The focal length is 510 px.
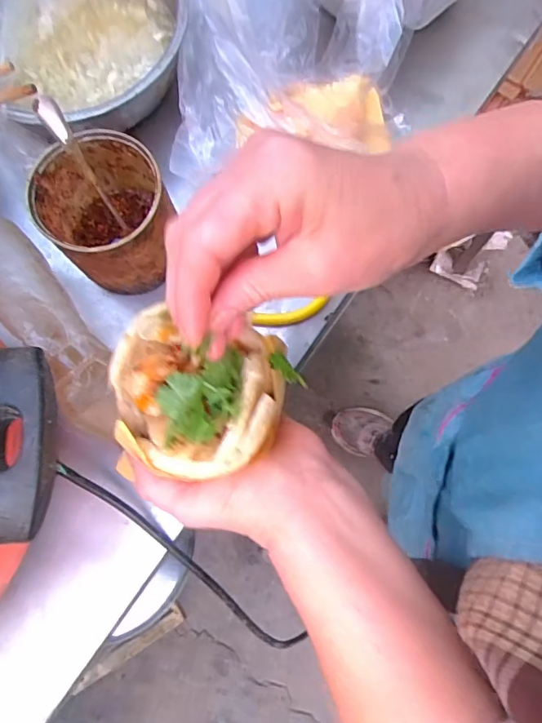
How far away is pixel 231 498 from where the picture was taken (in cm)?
26.3

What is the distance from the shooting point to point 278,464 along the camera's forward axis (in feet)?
0.885

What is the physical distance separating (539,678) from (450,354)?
108.2 centimetres

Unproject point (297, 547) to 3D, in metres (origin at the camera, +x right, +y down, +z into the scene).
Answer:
(0.013, 0.092, 0.251)

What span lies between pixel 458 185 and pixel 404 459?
0.517 meters

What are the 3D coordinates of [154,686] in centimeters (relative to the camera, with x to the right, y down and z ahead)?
(-25.0, 69.9, 109.7)

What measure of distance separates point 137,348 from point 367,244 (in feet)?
0.435

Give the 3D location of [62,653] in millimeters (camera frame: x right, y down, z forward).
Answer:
(-162, 226, 397)

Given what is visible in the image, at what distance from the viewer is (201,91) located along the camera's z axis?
1.554ft

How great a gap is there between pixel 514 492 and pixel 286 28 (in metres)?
0.443

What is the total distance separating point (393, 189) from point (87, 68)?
42.1 cm

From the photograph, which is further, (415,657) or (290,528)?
(290,528)

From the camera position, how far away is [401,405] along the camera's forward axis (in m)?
1.196

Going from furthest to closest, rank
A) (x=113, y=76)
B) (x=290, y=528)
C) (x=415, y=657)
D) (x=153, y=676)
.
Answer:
(x=153, y=676) → (x=113, y=76) → (x=290, y=528) → (x=415, y=657)

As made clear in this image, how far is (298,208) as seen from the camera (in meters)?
0.190

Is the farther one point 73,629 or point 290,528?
point 73,629

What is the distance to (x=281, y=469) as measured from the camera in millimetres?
267

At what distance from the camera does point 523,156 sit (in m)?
0.226

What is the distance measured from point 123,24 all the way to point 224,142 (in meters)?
0.180

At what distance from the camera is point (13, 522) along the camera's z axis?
0.231 m

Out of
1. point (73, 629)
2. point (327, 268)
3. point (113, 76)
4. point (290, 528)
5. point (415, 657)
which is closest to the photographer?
point (327, 268)

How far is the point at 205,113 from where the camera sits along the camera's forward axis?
1.528ft

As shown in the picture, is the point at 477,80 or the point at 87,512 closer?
the point at 87,512
